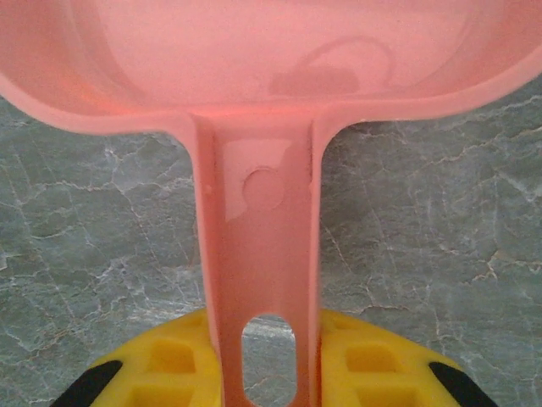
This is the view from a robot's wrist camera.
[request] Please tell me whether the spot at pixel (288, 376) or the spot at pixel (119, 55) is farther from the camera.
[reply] the spot at pixel (288, 376)
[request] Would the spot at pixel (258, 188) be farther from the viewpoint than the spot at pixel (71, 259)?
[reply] no
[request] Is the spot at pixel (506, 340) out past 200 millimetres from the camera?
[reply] no
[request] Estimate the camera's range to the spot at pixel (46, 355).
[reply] 138 millimetres
